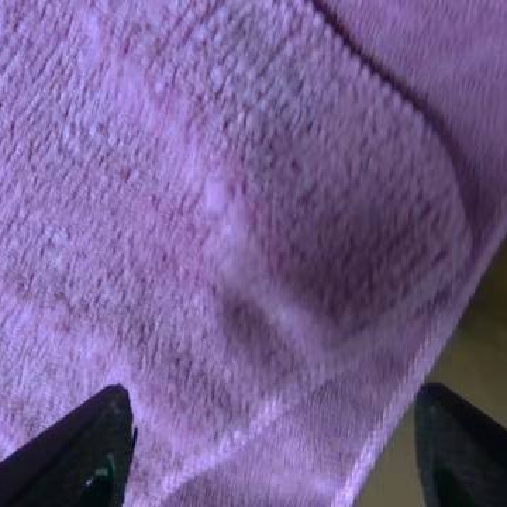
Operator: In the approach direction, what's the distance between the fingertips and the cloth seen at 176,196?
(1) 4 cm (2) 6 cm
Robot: 1
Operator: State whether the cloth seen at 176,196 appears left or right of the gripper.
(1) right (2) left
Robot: 2
